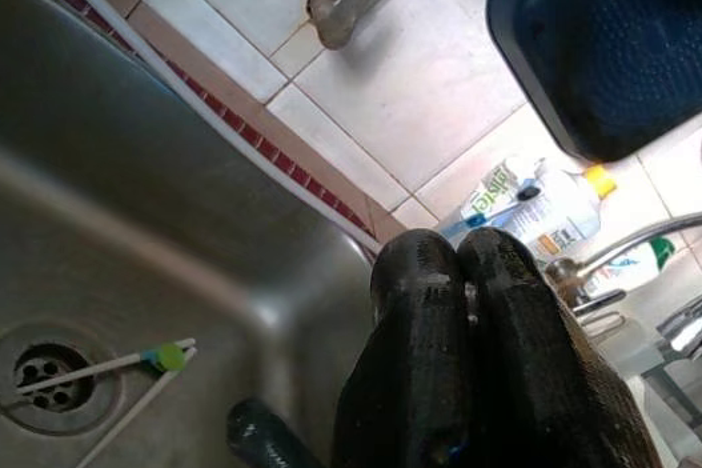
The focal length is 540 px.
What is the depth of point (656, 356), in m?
0.759
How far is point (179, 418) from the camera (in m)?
0.410
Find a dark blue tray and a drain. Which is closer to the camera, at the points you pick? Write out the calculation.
Dark blue tray: at (613, 68), depth ~ 52.6 cm
Drain: at (41, 351), depth ~ 35.8 cm
Depths: 35.8 < 52.6
Answer: drain
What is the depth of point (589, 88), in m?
0.535
